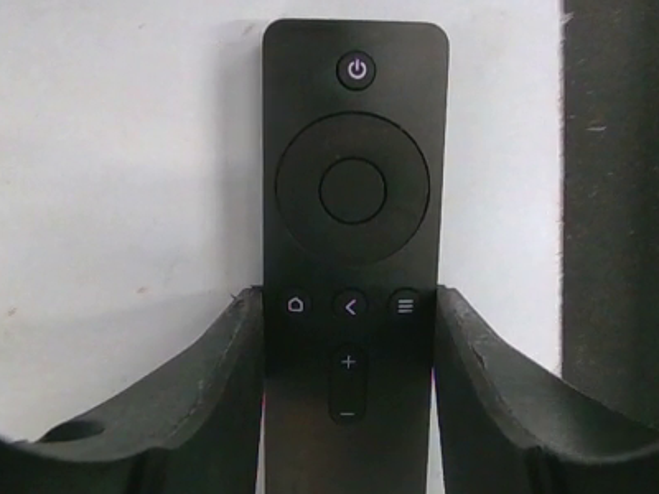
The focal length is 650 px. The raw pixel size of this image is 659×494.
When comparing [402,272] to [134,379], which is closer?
[402,272]

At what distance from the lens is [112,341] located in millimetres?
162

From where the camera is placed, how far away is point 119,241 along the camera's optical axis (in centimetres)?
15.5

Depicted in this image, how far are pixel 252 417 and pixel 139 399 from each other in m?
0.033

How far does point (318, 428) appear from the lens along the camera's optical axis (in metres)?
0.146

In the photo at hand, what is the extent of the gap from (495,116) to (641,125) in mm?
34

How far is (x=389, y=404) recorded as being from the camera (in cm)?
14.5

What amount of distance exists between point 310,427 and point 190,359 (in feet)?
0.150

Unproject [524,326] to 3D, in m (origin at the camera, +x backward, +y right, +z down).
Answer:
(-0.154, 0.047, 0.019)

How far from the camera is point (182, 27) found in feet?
0.464

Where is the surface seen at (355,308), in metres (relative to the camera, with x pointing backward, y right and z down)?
(-0.140, 0.006, 0.013)

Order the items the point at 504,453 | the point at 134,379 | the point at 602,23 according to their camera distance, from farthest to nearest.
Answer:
the point at 134,379 → the point at 602,23 → the point at 504,453

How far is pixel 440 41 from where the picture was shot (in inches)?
4.98

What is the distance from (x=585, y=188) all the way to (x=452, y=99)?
3.8 centimetres

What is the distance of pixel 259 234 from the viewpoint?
152mm

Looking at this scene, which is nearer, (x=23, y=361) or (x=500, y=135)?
(x=500, y=135)

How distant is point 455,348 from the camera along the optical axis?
0.371ft

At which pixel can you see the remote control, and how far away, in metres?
(355, 188), 0.132 metres
